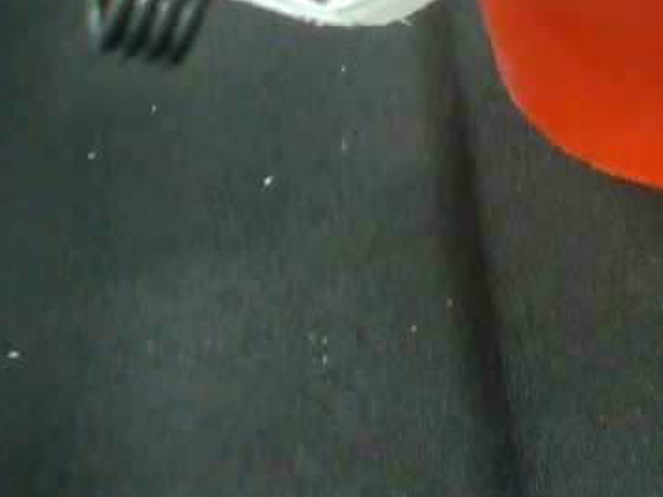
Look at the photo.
[INFO] closer to camera (the spot at (632,342) vs the spot at (413,236)): the spot at (632,342)
[INFO] the spot at (197,471) z distance from camera: 163 mm
[INFO] the spot at (533,38) camera depth: 163 mm
